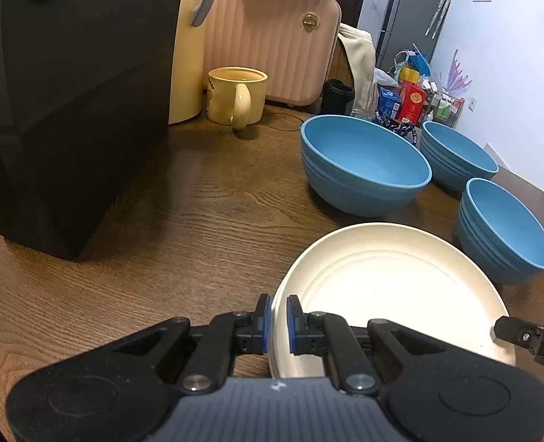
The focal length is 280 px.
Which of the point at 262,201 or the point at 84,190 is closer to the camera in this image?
the point at 84,190

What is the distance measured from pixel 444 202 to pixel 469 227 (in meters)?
0.138

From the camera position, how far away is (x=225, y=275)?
0.227 meters

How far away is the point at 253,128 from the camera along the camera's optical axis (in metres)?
0.427

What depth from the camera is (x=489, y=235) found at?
8.32 inches

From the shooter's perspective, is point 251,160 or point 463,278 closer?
point 463,278

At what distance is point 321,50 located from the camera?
420 millimetres

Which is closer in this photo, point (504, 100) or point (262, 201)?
point (262, 201)

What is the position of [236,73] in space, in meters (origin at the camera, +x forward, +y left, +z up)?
(0.441, 0.063, 0.258)

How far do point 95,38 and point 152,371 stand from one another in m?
0.240

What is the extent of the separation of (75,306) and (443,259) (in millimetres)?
319

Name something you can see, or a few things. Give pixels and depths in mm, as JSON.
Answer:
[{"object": "yellow mug", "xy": [236, 94], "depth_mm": 363}, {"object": "yellow jug", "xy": [187, 49], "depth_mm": 335}, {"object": "brown wooden table", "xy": [190, 221], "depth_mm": 266}, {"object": "black box", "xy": [63, 105], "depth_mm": 155}, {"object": "pink suitcase", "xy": [274, 41], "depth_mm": 424}, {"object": "cream plate", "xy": [393, 285], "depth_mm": 210}]

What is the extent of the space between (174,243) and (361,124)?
26.6 cm

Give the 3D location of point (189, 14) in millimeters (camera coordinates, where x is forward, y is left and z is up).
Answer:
(293, 114, 282)

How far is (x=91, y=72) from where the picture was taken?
17.3 cm

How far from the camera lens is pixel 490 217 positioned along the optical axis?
0.299 metres

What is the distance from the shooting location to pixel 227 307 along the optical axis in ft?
0.673

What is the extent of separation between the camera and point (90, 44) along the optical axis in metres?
0.155
